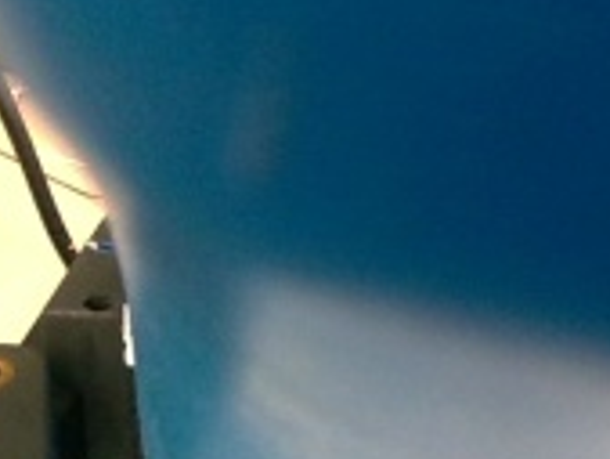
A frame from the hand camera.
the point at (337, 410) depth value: 6.5 centimeters
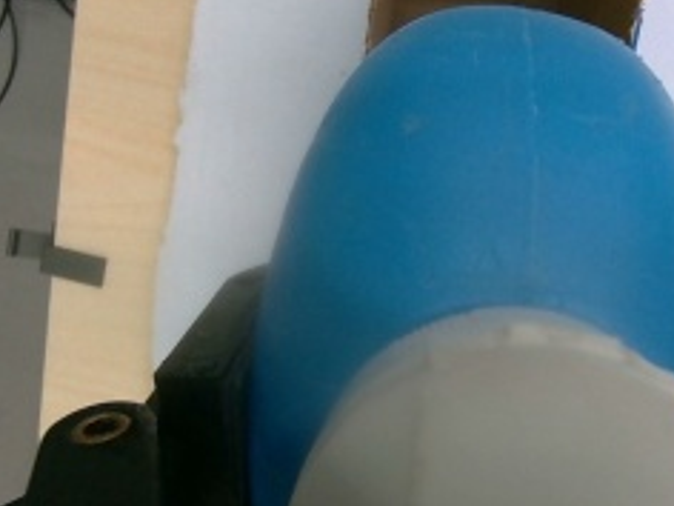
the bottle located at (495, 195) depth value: 6.7 centimeters
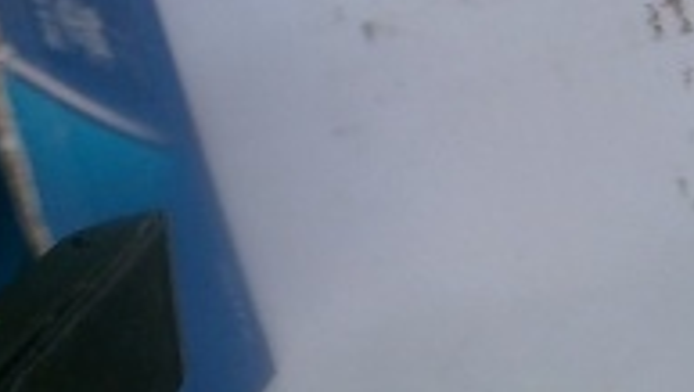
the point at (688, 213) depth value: 31.4 centimeters
